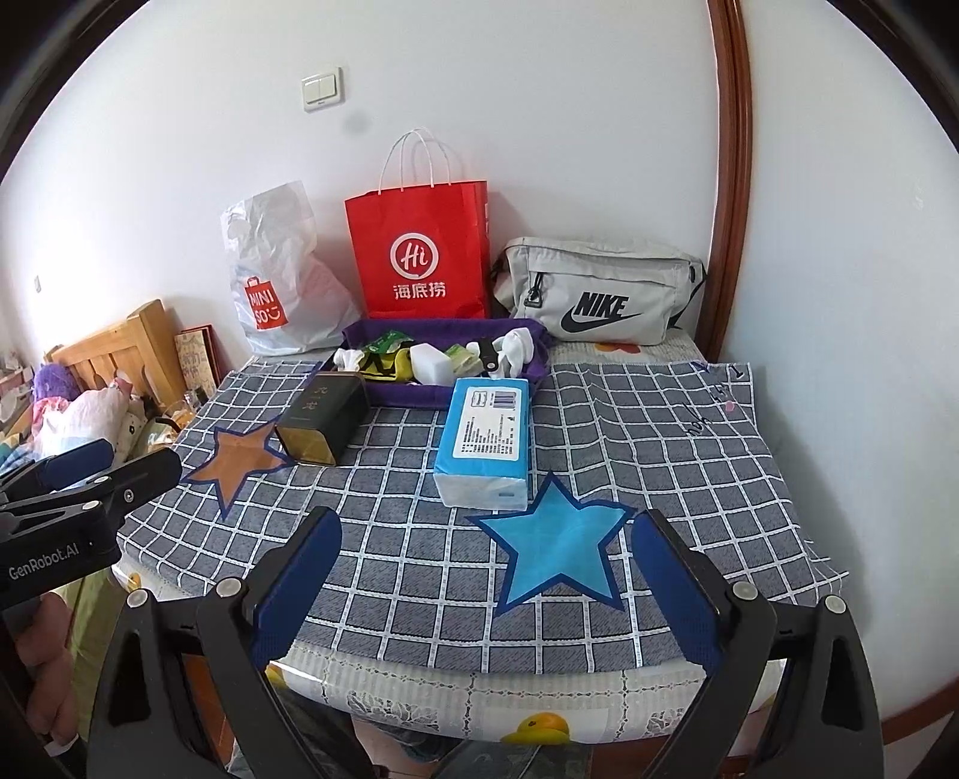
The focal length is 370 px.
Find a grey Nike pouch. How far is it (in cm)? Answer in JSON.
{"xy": [584, 290], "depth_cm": 58.3}
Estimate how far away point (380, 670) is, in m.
0.241
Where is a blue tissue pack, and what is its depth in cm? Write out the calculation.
Location: (480, 469)
Endpoints: (440, 442), (529, 445)
Apparent span = √((529 − 440)² + (445 − 442)²) = 89 px
Actual span ≈ 9.0 cm
Depth = focal length × actual span / apparent span = 370 × 9.0 / 89 = 37.4 cm
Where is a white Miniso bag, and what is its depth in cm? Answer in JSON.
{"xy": [291, 304], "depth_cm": 55.8}
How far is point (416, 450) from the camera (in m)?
0.443
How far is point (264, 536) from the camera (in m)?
0.340
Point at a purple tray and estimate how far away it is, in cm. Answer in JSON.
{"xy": [441, 334], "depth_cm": 65.1}
